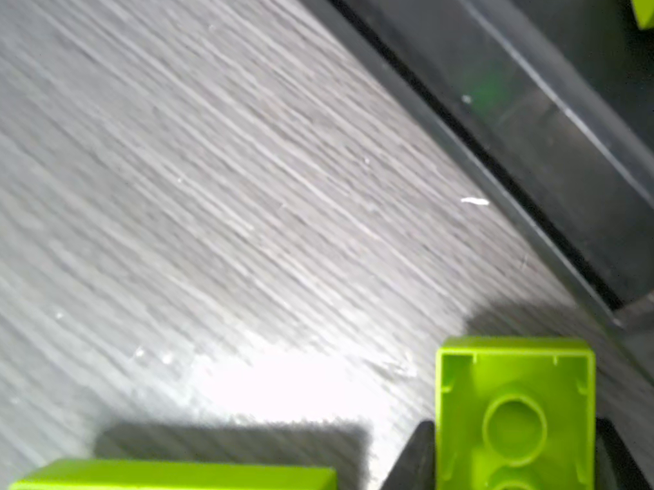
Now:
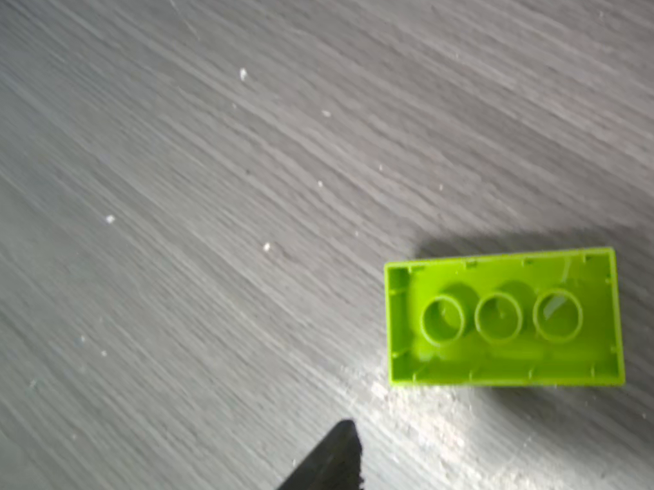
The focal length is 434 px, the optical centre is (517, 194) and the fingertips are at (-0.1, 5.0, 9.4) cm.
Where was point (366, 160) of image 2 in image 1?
[39, 301]
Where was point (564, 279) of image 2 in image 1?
out of view
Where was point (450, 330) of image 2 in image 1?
out of view
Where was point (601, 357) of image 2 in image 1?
out of view
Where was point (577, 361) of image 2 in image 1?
out of view
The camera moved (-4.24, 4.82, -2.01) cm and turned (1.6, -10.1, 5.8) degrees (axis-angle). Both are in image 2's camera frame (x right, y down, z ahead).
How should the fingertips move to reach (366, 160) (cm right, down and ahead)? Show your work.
Match in image 1: (39, 301)
Lens distortion: small
Without the rotation = (39, 301) rotated by (-1.6, 10.1, -5.8) degrees = (190, 334)
Disparity in x = 190 - 366 = -176 px
Pixels from centre = 190 - 517 = -327 px
Depth = (focal length * move right - pixels from centre * move ahead) / disparity = (434 * (-4.24) - (-327) * (-2.01)) / (-176) = (-1840.16 - 657.27) / (-176) = -2497.43 / (-176) = 14.2 cm
Right of the camera = (x - centre x) * depth / focal length = (366 - 517) * 14.2 / 434 = -4.9 cm
Down from the camera = (y - centre y) * depth / focal length = (160 - 194) * 14.2 / 434 = -1.1 cm
Offset = (right, down, depth) - fingertips = (-4.9, -1.1, 14.2) - (-0.1, 5.0, 9.4) = (-4.8, -6.1, 4.8) cm
Would the fingertips close on that exact spot? no
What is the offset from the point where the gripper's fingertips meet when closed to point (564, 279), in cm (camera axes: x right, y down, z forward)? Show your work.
Match in image 1: out of view, so can't triangulate
Estimated depth ~ 11.5 cm
Right of the camera ~ 1.3 cm
Down from the camera ~ 2.1 cm
Offset = (right, down, depth) - fingertips = (1.3, 2.1, 11.5) - (-0.1, 5.0, 9.4) = (1.4, -2.9, 2.1) cm
Would the fingertips close on that exact spot? no
